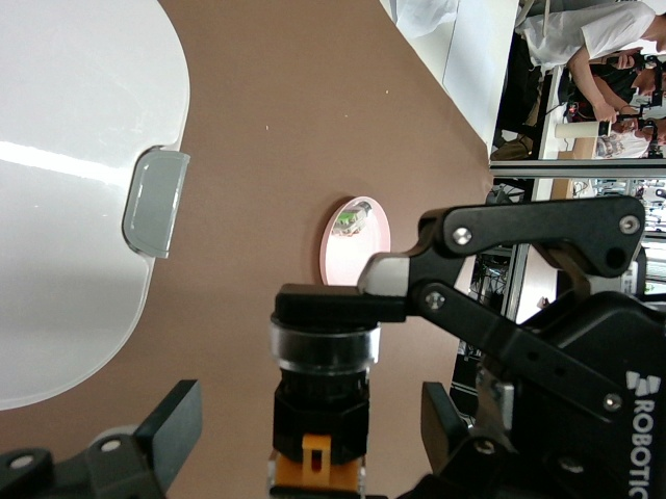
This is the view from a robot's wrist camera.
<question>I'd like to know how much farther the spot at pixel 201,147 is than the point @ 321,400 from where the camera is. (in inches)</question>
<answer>10.9 in.</answer>
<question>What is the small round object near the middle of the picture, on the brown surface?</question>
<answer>A pale pink dish</answer>
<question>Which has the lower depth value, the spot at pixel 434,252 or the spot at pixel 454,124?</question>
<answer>The spot at pixel 434,252.</answer>
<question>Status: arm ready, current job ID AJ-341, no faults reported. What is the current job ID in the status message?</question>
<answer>The current job ID is AJ-341.</answer>
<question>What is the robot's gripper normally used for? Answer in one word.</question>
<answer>Grasping</answer>
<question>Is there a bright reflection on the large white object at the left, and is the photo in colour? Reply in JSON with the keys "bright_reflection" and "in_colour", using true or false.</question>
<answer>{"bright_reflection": true, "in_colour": true}</answer>
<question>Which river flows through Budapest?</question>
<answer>The Danube</answer>
